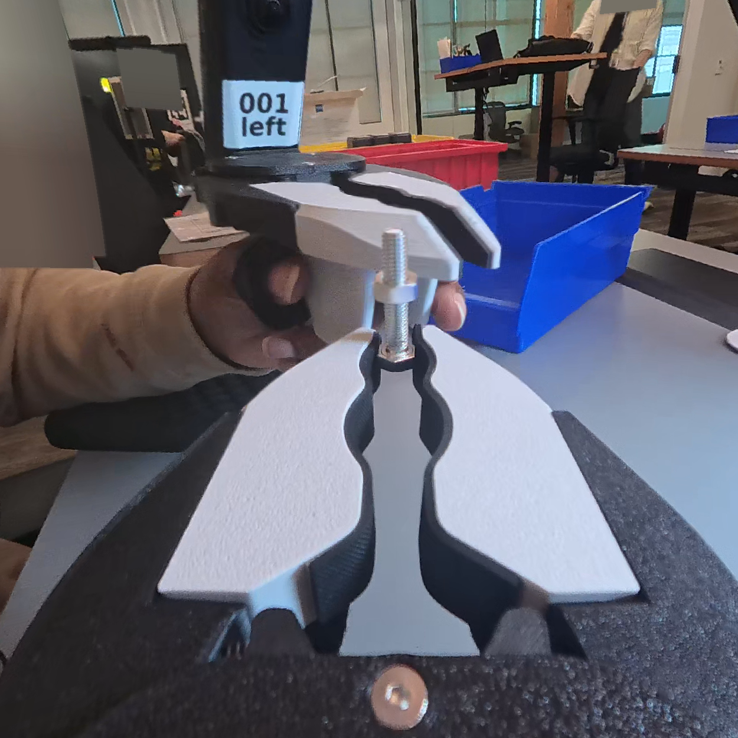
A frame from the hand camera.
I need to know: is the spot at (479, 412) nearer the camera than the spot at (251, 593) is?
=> no
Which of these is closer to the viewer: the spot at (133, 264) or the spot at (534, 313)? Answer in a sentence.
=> The closer one is the spot at (534, 313).
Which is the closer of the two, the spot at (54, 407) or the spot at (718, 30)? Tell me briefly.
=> The spot at (54, 407), by the look of it.
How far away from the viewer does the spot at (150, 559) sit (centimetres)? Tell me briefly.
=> Approximately 7.0 cm.
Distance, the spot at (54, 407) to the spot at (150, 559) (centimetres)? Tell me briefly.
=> Just about 33.3 cm.
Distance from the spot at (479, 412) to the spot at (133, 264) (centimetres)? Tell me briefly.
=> Just about 116.5 cm.
